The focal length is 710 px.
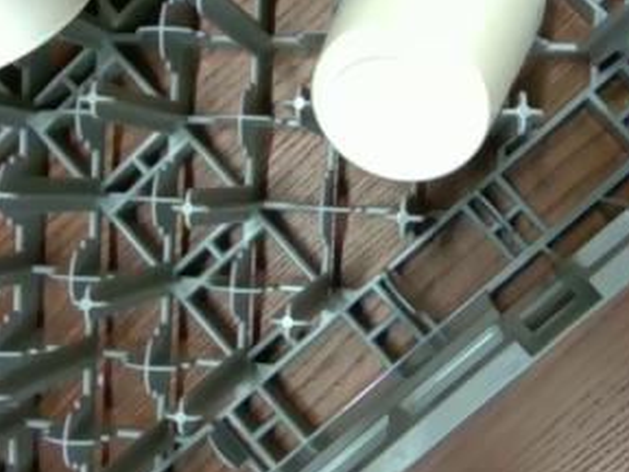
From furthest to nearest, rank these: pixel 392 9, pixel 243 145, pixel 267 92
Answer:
1. pixel 267 92
2. pixel 243 145
3. pixel 392 9

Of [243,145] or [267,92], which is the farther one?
[267,92]

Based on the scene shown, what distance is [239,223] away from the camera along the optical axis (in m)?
0.333

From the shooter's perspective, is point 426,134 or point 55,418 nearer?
point 426,134

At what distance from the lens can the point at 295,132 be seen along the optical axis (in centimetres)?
33.2

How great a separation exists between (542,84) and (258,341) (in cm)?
17.6

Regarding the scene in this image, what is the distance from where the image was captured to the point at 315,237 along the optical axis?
1.087 ft

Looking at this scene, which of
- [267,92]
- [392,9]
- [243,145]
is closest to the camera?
[392,9]

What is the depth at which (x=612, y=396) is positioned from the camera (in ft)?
1.052

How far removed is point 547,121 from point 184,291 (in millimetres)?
180

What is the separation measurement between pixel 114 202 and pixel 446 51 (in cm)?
18.9

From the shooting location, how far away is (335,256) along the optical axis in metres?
0.331

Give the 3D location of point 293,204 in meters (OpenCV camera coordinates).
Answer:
(-0.009, -0.014, 0.315)

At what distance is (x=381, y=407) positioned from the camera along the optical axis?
0.280 meters

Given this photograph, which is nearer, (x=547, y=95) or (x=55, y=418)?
(x=547, y=95)

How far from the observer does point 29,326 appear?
35.4 cm

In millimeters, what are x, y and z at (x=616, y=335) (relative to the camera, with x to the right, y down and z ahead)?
(138, 45, 318)

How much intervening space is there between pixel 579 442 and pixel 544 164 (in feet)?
0.422

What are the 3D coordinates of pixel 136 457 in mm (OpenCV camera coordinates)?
(-75, 93, 304)

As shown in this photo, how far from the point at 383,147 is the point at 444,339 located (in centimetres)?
11.2

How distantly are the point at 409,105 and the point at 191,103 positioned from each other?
156mm

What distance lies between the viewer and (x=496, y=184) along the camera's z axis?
314 millimetres

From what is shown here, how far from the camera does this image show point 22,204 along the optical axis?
27.5 centimetres
